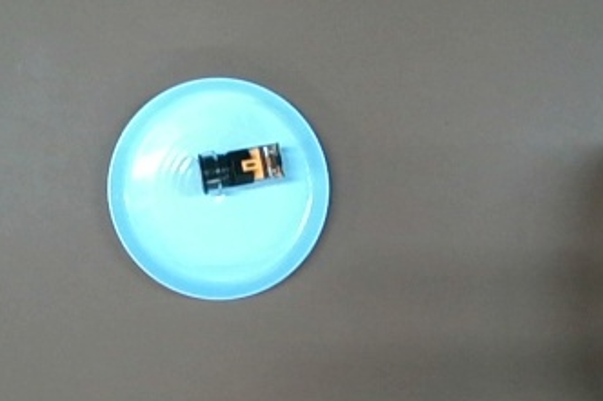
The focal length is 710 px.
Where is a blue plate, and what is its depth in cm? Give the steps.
Location: (231, 245)
Edge pixels: (217, 78), (217, 298)
Size in the image = 298 − 78 = 220 px
Physical size ≈ 18.6 cm
Depth = focal length × physical size ÷ size in the image = 710 × 18.6 ÷ 220 = 60.0 cm
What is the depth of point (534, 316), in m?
0.63
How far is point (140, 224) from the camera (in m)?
0.60
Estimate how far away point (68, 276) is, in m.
0.61
